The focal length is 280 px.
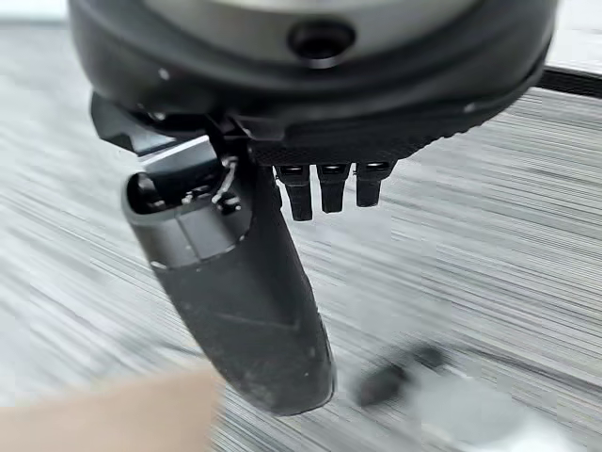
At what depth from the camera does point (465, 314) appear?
520mm

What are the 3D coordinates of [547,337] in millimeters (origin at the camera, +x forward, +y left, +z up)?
(479, -416, -172)

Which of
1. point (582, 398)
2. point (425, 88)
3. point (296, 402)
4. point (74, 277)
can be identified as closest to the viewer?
point (425, 88)

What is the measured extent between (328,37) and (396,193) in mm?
610

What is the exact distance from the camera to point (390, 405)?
513mm

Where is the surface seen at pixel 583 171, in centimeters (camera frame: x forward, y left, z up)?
(52.8, -52.7, 11.8)

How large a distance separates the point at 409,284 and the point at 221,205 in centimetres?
56.0

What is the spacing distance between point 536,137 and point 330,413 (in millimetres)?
668

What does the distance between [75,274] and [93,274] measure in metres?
0.069

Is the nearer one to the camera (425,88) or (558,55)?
(425,88)

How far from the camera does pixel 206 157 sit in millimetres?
57

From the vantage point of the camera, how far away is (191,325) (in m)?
0.067

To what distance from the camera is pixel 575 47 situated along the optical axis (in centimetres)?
53.0

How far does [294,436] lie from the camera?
542 millimetres

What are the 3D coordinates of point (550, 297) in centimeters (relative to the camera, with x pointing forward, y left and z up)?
(49.3, -43.2, -10.7)

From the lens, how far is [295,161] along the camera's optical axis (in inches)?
2.85

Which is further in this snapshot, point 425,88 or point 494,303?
point 494,303

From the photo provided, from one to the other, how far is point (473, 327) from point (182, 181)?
1.929 feet

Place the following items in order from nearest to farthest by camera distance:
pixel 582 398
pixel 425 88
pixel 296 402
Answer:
pixel 425 88, pixel 296 402, pixel 582 398

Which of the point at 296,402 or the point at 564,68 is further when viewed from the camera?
the point at 564,68

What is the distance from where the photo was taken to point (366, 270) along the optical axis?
0.587 meters

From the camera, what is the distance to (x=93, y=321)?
752 mm

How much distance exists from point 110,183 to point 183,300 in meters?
0.980
